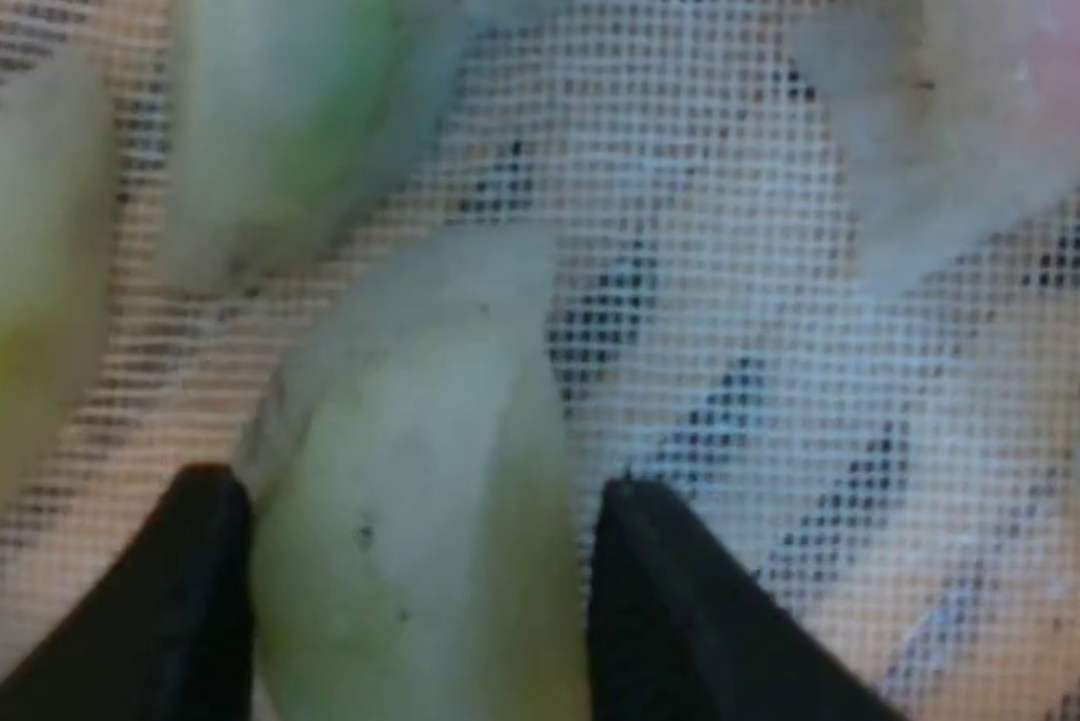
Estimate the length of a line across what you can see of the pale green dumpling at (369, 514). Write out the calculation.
Physical size ≈ 2.4 cm
Endpoints: (253, 524), (573, 498)
Size in the image = √((573 - 253)² + (524 - 498)²) = 321 px
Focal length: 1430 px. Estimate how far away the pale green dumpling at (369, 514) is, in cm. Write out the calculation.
Distance from the camera = focal length × physical size / size in the image = 1430 × 2.4 / 321 = 10.7 cm
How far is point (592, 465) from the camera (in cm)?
12.1
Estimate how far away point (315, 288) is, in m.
0.121
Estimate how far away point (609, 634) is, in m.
0.092
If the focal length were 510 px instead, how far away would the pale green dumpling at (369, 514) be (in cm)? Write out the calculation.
Distance from the camera = focal length × physical size / size in the image = 510 × 2.4 / 321 = 3.8 cm
